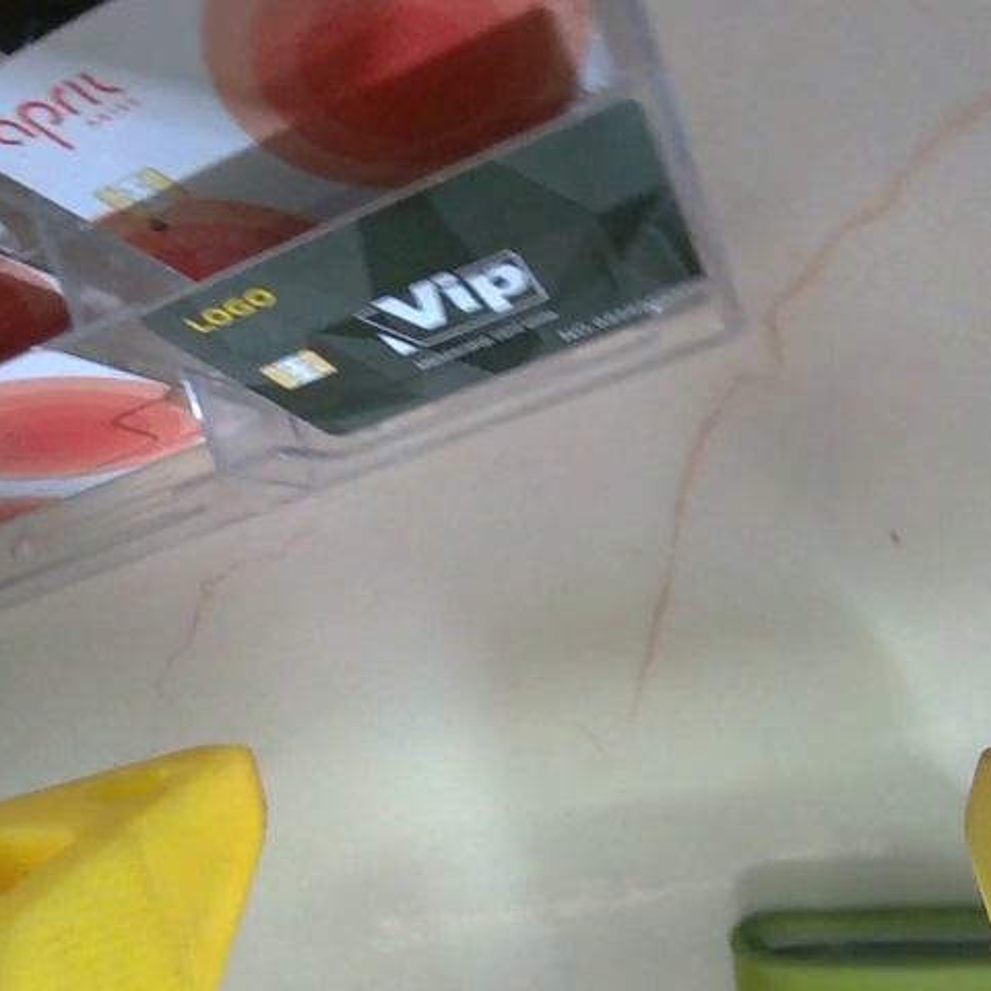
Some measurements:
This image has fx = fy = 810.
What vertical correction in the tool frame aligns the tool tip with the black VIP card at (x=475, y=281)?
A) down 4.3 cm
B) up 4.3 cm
B

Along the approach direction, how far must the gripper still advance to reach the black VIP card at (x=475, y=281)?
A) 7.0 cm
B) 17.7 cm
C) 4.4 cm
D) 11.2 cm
A

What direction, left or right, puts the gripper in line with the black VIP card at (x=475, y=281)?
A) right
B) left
B

